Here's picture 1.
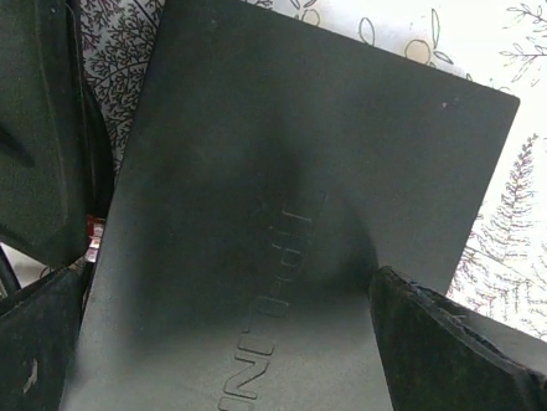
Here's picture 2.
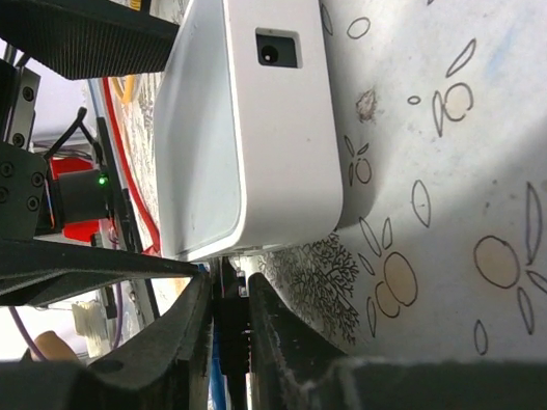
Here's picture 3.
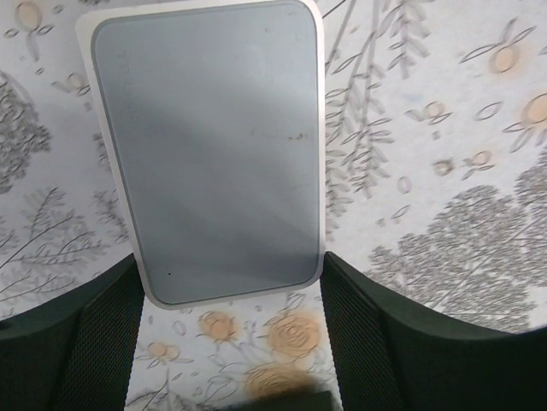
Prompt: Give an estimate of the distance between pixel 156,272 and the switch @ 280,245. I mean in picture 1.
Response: 3.5 centimetres.

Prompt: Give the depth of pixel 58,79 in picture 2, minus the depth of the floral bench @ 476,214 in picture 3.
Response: 58.6 centimetres.

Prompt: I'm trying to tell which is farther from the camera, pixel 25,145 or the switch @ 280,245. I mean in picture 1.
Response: The switch @ 280,245.

